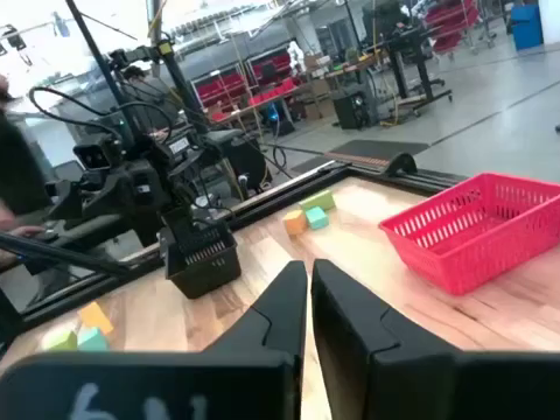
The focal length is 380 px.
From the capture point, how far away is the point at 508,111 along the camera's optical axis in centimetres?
371.7

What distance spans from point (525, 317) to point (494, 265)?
0.057 meters

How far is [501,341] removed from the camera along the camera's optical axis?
0.976 ft

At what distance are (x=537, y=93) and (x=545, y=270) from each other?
437.9cm

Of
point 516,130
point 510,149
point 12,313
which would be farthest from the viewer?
point 516,130

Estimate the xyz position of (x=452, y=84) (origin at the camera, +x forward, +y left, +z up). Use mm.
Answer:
(5203, -2361, 1725)

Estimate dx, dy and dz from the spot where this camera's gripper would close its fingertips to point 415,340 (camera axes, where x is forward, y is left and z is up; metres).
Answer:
(-0.048, -0.013, -0.002)

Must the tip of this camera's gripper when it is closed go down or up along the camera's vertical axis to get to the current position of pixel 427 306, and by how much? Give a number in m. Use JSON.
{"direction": "down", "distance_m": 0.073}

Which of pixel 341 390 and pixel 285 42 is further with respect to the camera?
pixel 285 42

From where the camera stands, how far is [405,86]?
15.660ft

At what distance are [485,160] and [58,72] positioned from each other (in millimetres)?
3919

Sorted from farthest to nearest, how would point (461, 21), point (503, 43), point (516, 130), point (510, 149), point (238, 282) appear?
1. point (503, 43)
2. point (461, 21)
3. point (516, 130)
4. point (510, 149)
5. point (238, 282)

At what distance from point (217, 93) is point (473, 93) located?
126.34 inches

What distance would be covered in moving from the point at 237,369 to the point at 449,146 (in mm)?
3785

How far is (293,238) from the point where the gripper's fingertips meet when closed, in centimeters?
52.3

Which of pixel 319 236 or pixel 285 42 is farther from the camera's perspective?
pixel 285 42

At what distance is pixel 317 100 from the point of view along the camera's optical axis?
14.959 feet

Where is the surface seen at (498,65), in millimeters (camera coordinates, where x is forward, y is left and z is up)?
(5302, -3060, 2020)

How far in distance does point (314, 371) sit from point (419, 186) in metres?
0.373

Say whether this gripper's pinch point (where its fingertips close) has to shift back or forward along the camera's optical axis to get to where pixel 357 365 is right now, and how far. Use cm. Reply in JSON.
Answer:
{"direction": "back", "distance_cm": 4.7}

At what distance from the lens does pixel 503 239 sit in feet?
1.116

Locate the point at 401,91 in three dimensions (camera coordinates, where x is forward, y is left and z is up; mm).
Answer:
(4686, -1505, 1466)

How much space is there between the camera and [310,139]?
514.2cm

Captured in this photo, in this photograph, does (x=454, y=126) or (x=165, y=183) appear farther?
(x=454, y=126)

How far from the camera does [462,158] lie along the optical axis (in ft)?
10.087

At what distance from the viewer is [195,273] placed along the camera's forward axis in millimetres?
548

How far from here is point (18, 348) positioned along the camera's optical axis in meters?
0.637
